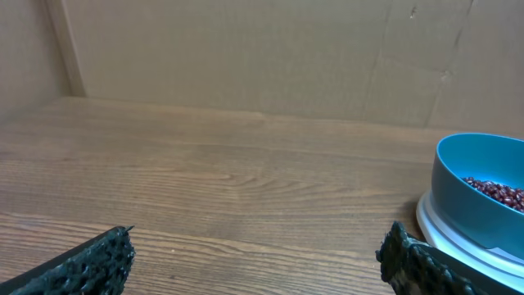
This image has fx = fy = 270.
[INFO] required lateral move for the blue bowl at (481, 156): Right
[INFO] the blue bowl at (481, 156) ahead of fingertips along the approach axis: 227 mm
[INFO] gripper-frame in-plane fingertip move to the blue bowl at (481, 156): 279 mm right, 85 mm down
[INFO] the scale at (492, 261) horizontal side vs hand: Right
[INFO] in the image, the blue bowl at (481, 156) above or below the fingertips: Above
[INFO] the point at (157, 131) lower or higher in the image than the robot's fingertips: Higher
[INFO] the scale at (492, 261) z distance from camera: 253 mm
